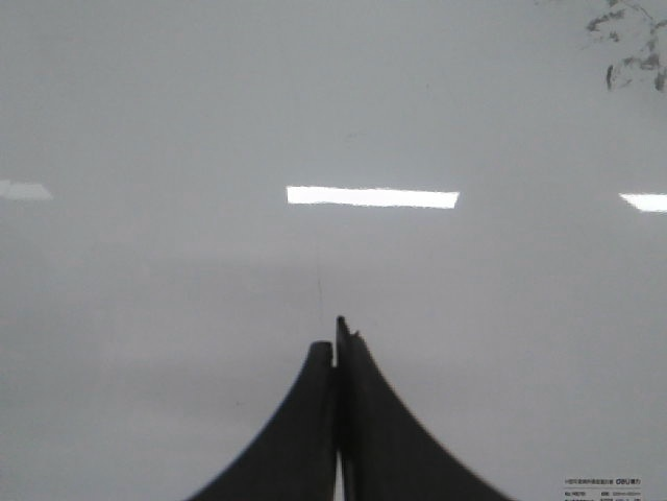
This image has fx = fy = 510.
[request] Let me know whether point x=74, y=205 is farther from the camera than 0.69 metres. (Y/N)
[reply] N.
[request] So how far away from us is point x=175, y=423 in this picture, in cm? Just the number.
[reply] 31.3
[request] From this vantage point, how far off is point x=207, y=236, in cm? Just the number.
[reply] 30.9
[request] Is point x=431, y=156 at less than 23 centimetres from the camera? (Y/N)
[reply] N.
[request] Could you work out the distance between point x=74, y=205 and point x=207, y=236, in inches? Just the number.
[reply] 3.3
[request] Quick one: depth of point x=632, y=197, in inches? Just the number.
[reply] 12.1
